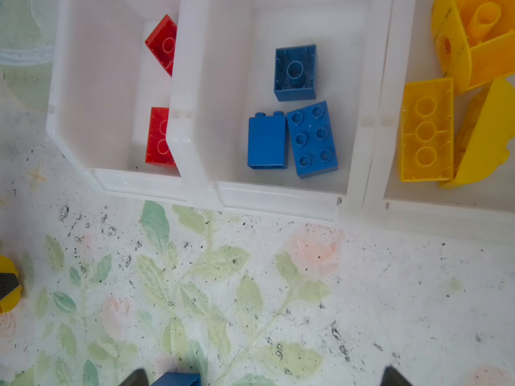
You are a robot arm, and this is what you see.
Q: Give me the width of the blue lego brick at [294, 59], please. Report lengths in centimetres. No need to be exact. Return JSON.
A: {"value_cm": 3}
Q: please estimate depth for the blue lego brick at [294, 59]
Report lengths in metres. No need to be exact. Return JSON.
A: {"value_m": 0.22}
